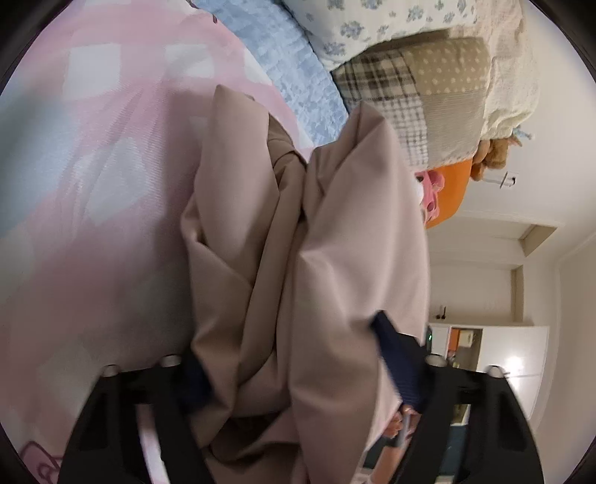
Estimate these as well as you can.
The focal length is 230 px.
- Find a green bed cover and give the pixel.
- green bed cover not visible
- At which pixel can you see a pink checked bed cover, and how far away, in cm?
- (111, 168), 7 centimeters
